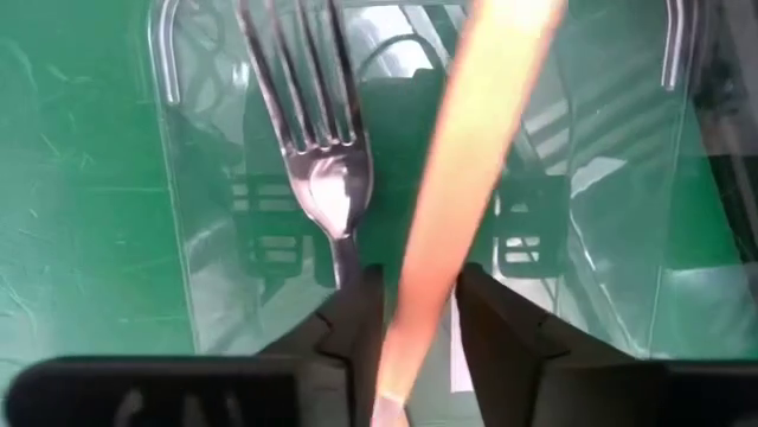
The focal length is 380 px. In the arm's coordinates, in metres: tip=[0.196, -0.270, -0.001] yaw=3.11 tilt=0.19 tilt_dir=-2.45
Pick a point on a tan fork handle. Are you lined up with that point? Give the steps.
Tan fork handle: pixel (475, 178)
Where the gripper would land: (421, 280)
Error right in the picture ≈ 0.008 m
Error up in the picture ≈ 0.031 m
Picture right, in the arm's axes = (cos(yaw), sin(yaw)) = (cos(3.11), sin(3.11)) = (-1.000, 0.032)
Picture up, in the arm's axes = (-sin(yaw), cos(yaw)) = (-0.032, -1.000)
Move = error right * picture right + error up * picture up = 0.008 * (-1.000, 0.032) + 0.031 * (-0.032, -1.000) = (-0.009, -0.031) m
New position = tip + move = (0.196, -0.270) + (-0.009, -0.031) = (0.187, -0.301) m
Distance to move = sqrt((-0.009)^2 + (-0.031)^2) = 0.032 m
Lined up (within 0.02 m)? 0.032 >= 0.02, so no
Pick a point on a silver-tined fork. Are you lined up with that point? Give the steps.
Silver-tined fork: pixel (333, 187)
Where the gripper would land: (421, 280)
Error right in the picture ≈ -0.024 m
Error up in the picture ≈ 0.028 m
Picture right, in the arm's axes = (cos(yaw), sin(yaw)) = (cos(3.11), sin(3.11)) = (-1.000, 0.032)
Picture up, in the arm's axes = (-sin(yaw), cos(yaw)) = (-0.032, -1.000)
Move = error right * picture right + error up * picture up = -0.024 * (-1.000, 0.032) + 0.028 * (-0.032, -1.000) = (0.023, -0.029) m
New position = tip + move = (0.196, -0.270) + (0.023, -0.029) = (0.219, -0.299) m
Distance to move = sqrt(0.023^2 + (-0.029)^2) = 0.037 m
Lined up (within 0.02 m)? 0.037 >= 0.02, so no
